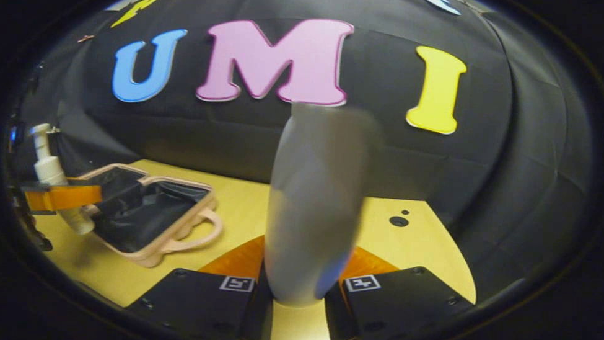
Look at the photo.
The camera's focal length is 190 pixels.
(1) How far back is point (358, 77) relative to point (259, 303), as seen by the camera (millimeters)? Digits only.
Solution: 280
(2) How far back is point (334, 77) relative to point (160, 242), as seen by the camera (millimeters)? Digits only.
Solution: 128
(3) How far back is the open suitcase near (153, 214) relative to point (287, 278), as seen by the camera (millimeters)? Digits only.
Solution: 235
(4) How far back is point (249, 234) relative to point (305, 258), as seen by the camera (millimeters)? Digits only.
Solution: 271
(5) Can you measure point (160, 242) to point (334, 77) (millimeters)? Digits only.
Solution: 485
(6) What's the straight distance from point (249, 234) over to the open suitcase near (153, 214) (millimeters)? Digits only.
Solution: 239
